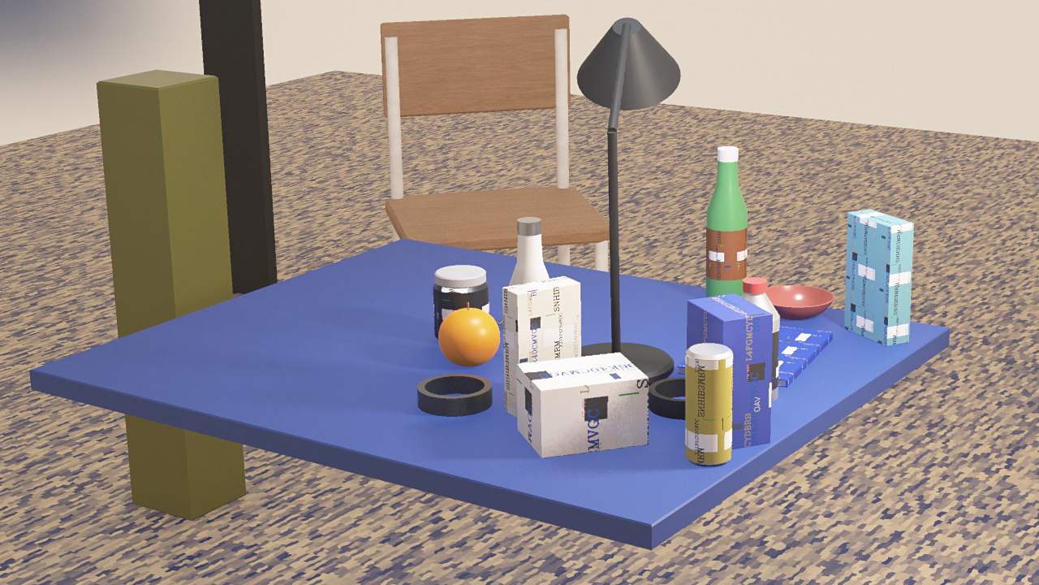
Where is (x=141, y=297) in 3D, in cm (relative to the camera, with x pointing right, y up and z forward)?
(-71.3, -1.0, 344.2)

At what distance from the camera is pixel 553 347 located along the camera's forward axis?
7.360 feet

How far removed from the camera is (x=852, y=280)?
2.536 metres

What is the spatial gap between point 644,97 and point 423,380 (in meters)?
0.544

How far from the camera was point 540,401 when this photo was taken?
82.75 inches

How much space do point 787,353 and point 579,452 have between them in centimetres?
43.5

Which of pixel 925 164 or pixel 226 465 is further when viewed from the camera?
pixel 925 164

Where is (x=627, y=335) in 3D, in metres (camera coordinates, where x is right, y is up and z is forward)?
(0.152, -0.060, 2.564)

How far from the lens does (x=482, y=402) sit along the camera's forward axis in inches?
89.44

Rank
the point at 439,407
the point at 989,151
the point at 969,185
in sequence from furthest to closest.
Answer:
the point at 989,151
the point at 969,185
the point at 439,407

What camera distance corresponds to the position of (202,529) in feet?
11.424

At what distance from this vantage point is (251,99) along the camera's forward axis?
4.822 m

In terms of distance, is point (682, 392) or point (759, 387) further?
point (682, 392)

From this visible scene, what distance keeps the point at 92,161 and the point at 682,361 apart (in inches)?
185.11

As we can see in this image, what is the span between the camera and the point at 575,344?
7.415ft

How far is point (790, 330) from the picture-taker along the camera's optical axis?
2.537m

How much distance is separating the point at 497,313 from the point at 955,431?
1578 millimetres
